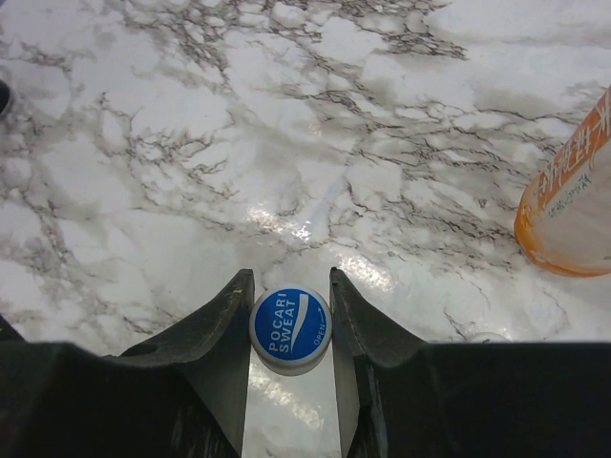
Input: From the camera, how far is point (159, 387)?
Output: 5.3 cm
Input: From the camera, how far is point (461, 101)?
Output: 27.6 cm
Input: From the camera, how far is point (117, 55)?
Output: 38.5 cm
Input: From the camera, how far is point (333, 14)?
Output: 33.0 cm
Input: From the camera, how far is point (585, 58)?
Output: 26.2 cm
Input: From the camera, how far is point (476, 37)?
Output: 28.8 cm
